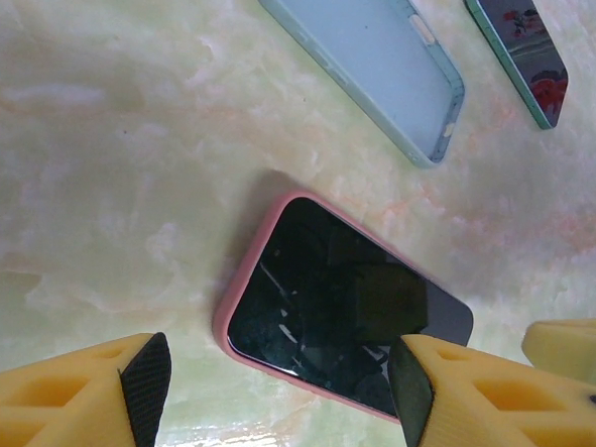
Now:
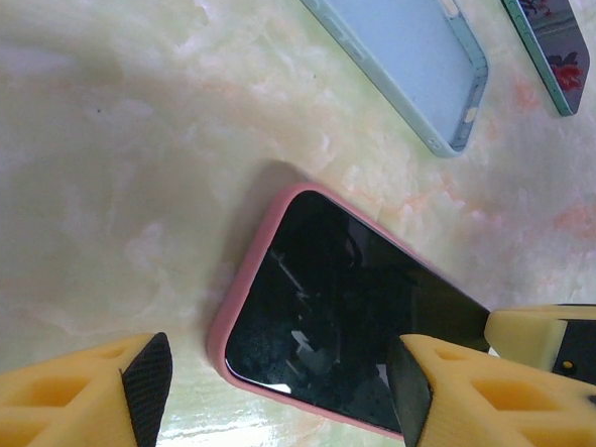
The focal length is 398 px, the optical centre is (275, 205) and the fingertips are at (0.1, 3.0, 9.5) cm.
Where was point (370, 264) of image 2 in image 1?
[355, 262]
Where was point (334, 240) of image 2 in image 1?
[323, 240]
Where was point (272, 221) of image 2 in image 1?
[269, 223]
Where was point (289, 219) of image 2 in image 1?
[284, 221]
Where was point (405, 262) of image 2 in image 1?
[390, 261]
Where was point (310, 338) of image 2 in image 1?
[301, 324]
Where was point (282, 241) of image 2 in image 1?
[278, 240]
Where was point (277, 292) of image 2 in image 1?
[273, 284]
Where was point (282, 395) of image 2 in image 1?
[277, 370]
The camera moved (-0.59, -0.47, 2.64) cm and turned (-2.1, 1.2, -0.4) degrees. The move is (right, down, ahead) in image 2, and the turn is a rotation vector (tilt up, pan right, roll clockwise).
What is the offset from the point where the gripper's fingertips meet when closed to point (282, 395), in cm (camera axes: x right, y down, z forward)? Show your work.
Same point in image 1: (277, 370)
Lens distortion: small
With the camera's turn undone = (277, 370) rotated by (2.1, -1.2, 0.4) degrees = (268, 353)
Disparity in y = 353 - 395 = -42 px
Pixels from centre = 353 - 205 = 148 px
Depth = (focal length · move down - pixels from centre · move ahead) / disparity = (398 · (-0.47) - 148 · 2.64) / (-42) = (-187.06 - 390.72) / (-42) = -577.78 / (-42) = 13.8 cm
Right of the camera = (x - centre x) · depth / focal length = (282 - 275) · 13.8 / 398 = 0.2 cm
Down from the camera = (y - centre y) · depth / focal length = (395 - 205) · 13.8 / 398 = 6.6 cm
From the fingertips = (right, down, depth) - fingertips = (0.2, 6.6, 13.8) - (0.1, 3.0, 9.5) = (0.1, 3.6, 4.3) cm
If I closed now, would that point be between the fingertips? no
